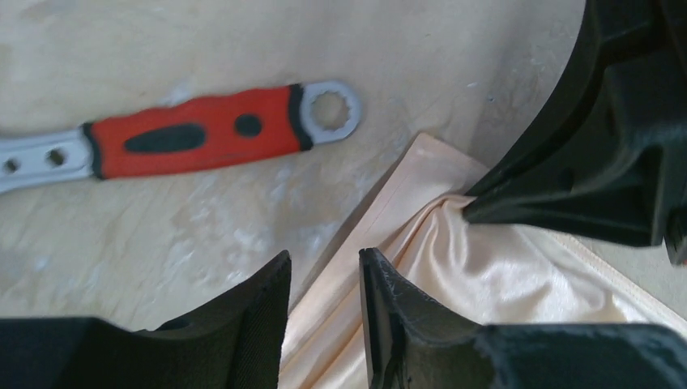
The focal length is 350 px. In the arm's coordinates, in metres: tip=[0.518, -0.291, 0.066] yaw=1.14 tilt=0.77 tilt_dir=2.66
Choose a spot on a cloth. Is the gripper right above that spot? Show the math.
Cloth: at (509, 273)
Spot straight below the gripper: (330, 238)
Offset right in the image ≈ 0.099 m
Offset up in the image ≈ -0.019 m
Image right, in the arm's axes = (cos(yaw), sin(yaw)) = (cos(1.14), sin(1.14)) = (0.418, 0.909)
Image up, in the arm's axes = (-sin(yaw), cos(yaw)) = (-0.909, 0.418)
Move = offset right * image right + offset up * image up = 0.099 * (0.418, 0.909) + (-0.019) * (-0.909, 0.418) = (0.059, 0.082) m
Target = tip + move = (0.518, -0.291) + (0.059, 0.082) = (0.577, -0.209) m
Length of the move = sqrt(0.059^2 + 0.082^2) = 0.101 m
Lined up (within 0.02 m)? 0.101 >= 0.02, so no
